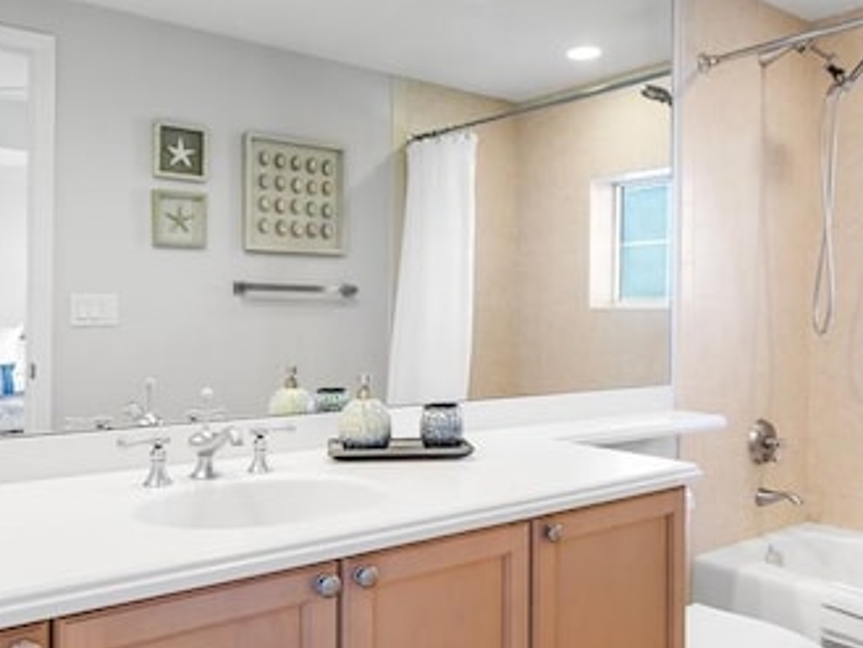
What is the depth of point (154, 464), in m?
1.498
